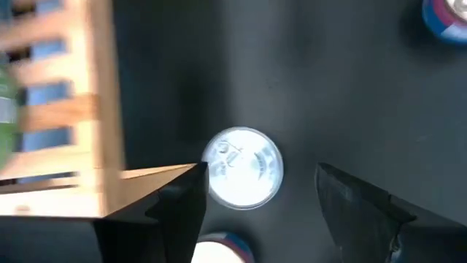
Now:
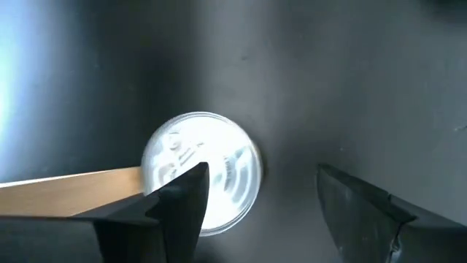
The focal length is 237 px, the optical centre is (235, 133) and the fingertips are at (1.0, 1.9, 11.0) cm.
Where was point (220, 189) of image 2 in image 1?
[256, 179]
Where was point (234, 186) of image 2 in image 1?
[265, 178]
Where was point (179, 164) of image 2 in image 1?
[226, 162]
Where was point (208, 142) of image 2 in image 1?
[246, 148]
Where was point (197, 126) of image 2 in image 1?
[239, 136]
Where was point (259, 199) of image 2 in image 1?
[281, 189]
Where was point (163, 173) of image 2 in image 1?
[216, 168]
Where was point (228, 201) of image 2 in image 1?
[261, 186]
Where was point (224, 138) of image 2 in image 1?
[257, 144]
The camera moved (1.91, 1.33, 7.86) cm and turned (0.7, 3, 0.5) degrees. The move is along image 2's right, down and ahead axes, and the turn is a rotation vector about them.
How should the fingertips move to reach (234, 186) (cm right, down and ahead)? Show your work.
Match in image 1: (265, 178)
Lens distortion: small
Without the rotation = (265, 178) rotated by (-0.7, -3, -0.5) degrees = (253, 181)
Disparity in x = 253 - 234 = 19 px
Pixels from centre = 253 - 235 = 18 px
Depth = (focal length * move right - pixels from centre * move ahead) / disparity = (237 * 1.91 - 18 * 7.86) / 19 = (452.67 - 141.48) / 19 = 311.19 / 19 = 16.4 cm
Right of the camera = (x - centre x) * depth / focal length = (234 - 235) * 16.4 / 237 = -0.1 cm
Down from the camera = (y - centre y) * depth / focal length = (186 - 133) * 16.4 / 237 = 3.7 cm
Offset = (right, down, depth) - fingertips = (-0.1, 3.7, 16.4) - (1.0, 1.9, 11.0) = (-1.1, 1.8, 5.4) cm
Between the fingers? no
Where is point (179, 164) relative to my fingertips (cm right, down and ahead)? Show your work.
Match in image 1: (226, 162)
Lens distortion: small
Without the rotation = (226, 162) rotated by (-0.7, -3, -0.5) degrees = (214, 165)
Disparity in x = 214 - 179 = 35 px
Pixels from centre = 214 - 235 = -21 px
Depth = (focal length * move right - pixels from centre * move ahead) / disparity = (237 * 1.91 - (-21) * 7.86) / 35 = (452.67 - (-165.06)) / 35 = 617.73 / 35 = 17.6 cm
Right of the camera = (x - centre x) * depth / focal length = (179 - 235) * 17.6 / 237 = -4.2 cm
Down from the camera = (y - centre y) * depth / focal length = (164 - 133) * 17.6 / 237 = 2.3 cm
Offset = (right, down, depth) - fingertips = (-4.2, 2.3, 17.6) - (1.0, 1.9, 11.0) = (-5.2, 0.4, 6.6) cm
Between the fingers? no
